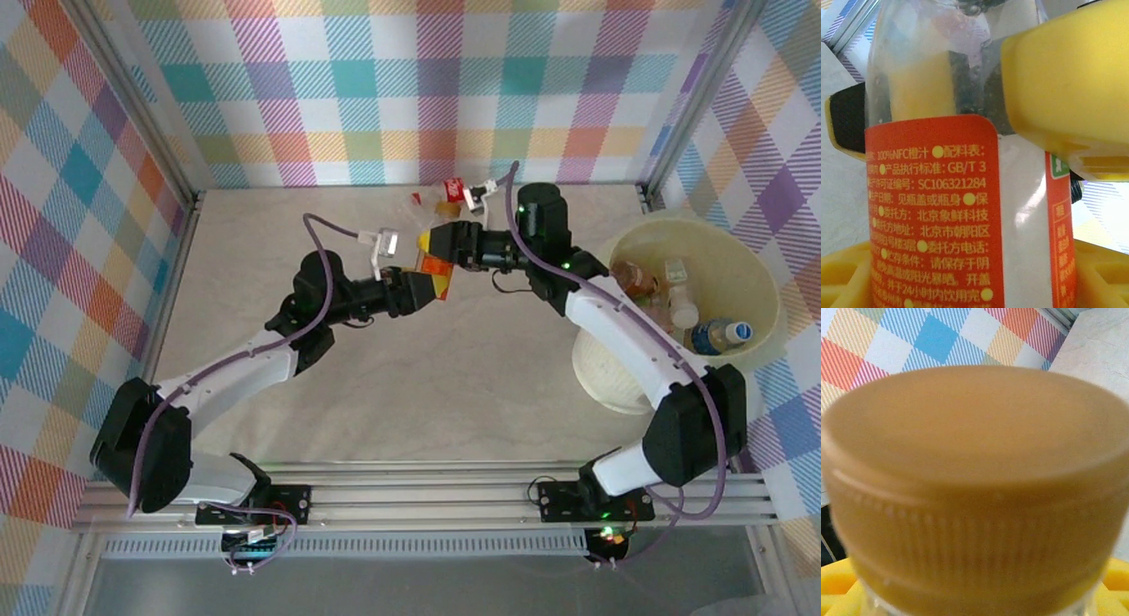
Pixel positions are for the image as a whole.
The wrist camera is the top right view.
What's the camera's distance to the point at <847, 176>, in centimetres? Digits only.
44.6
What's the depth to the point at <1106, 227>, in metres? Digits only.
0.647
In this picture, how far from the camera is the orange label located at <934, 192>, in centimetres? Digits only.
5.0
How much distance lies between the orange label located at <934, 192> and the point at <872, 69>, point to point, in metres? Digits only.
0.037
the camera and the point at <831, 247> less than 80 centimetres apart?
yes
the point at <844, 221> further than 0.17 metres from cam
yes
